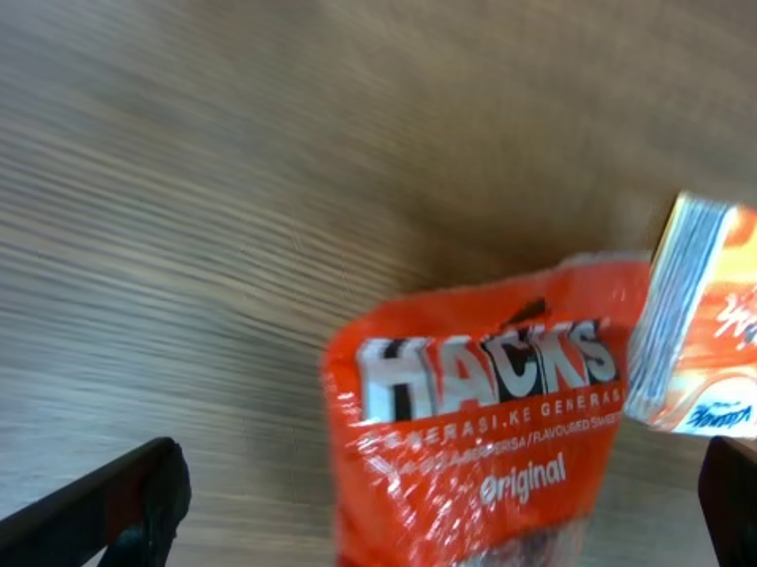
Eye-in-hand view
**tool tip to the packet seen at 455,466, distance please
A. 0.029 meters B. 0.014 meters**
A

